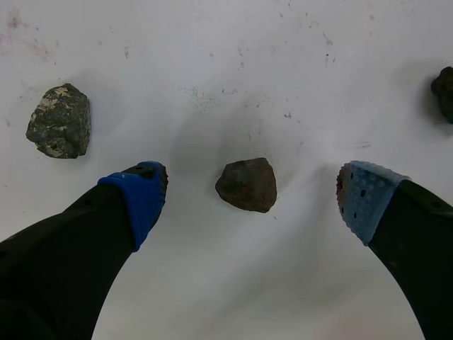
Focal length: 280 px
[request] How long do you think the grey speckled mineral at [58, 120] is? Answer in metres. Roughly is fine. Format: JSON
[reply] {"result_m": 0.03}
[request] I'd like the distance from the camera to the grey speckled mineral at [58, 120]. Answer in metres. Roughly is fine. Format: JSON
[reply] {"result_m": 0.10}
